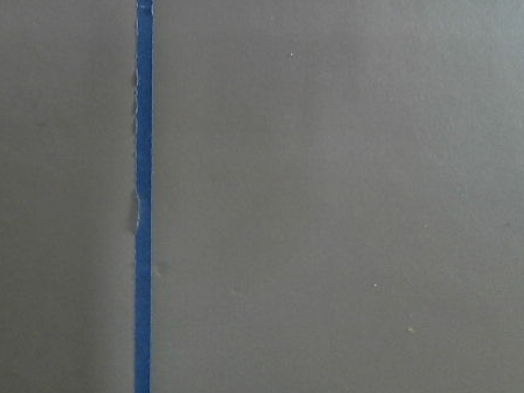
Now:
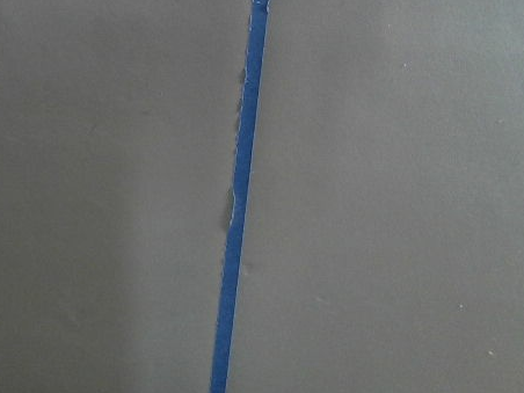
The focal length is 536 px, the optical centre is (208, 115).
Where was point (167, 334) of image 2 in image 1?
[85, 344]
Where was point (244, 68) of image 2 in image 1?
[135, 72]
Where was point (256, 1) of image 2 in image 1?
[141, 6]
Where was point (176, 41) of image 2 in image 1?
[66, 51]
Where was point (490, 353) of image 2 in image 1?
[410, 329]
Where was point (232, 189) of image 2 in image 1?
[136, 191]
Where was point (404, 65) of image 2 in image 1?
[291, 54]
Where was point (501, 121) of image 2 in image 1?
[391, 99]
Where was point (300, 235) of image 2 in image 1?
[208, 231]
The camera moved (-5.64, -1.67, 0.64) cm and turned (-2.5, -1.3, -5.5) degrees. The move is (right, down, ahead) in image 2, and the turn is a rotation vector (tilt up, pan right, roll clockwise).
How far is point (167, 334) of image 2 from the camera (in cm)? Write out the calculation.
Match in image 1: (85, 344)
Lens distortion: small
Without the rotation = (85, 344) rotated by (2.5, 1.3, 5.5) degrees = (80, 304)
Disparity in x = 80 - 167 = -87 px
Pixels from centre = 80 - 208 = -128 px
Depth = (focal length * move right - pixels from centre * move ahead) / disparity = (536 * (-5.64) - (-128) * 0.64) / (-87) = (-3023.04 - (-81.92)) / (-87) = -2941.12 / (-87) = 33.8 cm
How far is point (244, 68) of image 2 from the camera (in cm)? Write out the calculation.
Match in image 1: (135, 72)
Lens distortion: small
Without the rotation = (135, 72) rotated by (2.5, 1.3, 5.5) degrees = (153, 42)
Disparity in x = 153 - 244 = -91 px
Pixels from centre = 153 - 208 = -55 px
Depth = (focal length * move right - pixels from centre * move ahead) / disparity = (536 * (-5.64) - (-55) * 0.64) / (-91) = (-3023.04 - (-35.2)) / (-91) = -2987.84 / (-91) = 32.8 cm
